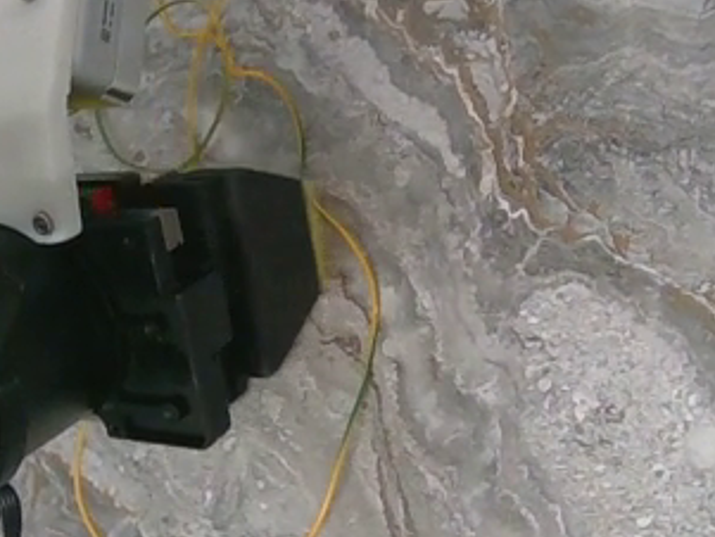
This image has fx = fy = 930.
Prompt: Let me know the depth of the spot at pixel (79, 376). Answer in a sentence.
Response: Looking through the camera, the spot at pixel (79, 376) is about 22.5 centimeters away.

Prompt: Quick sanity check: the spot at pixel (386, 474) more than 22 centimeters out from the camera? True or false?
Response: True

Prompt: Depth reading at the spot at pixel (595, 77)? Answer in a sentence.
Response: The spot at pixel (595, 77) has a depth from the camera of 27.5 centimeters.

